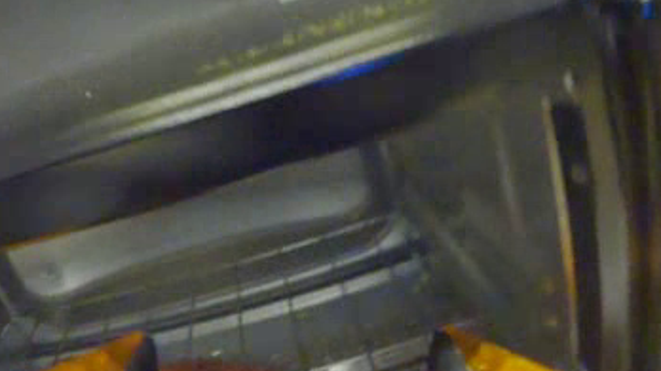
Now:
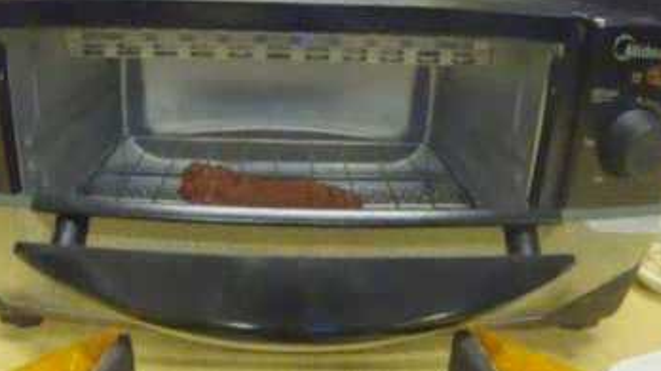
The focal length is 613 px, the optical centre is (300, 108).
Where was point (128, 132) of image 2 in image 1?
[10, 307]
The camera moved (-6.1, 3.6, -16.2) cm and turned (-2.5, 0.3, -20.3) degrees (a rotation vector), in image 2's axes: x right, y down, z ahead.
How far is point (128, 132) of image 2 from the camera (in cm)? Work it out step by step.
Match in image 1: (10, 307)
Lens distortion: too large to triangulate
Depth by eye ≈ 46.0 cm
